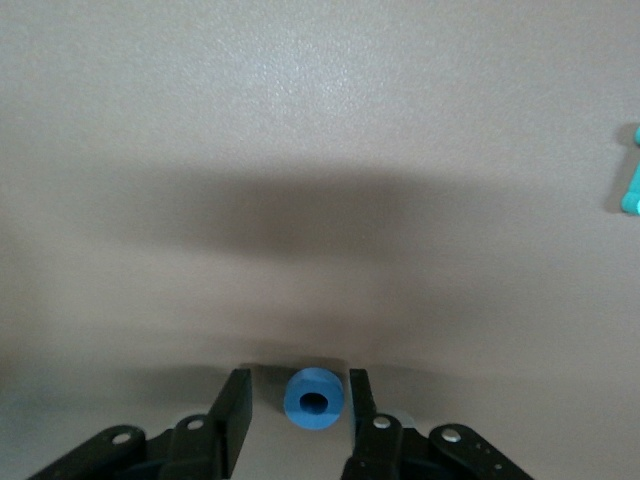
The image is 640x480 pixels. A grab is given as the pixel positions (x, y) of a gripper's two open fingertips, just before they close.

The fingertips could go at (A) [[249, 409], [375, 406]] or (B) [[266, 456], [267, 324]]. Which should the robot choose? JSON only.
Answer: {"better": "A", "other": "slips"}

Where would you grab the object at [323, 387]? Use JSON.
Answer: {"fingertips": [[258, 397], [366, 400]]}

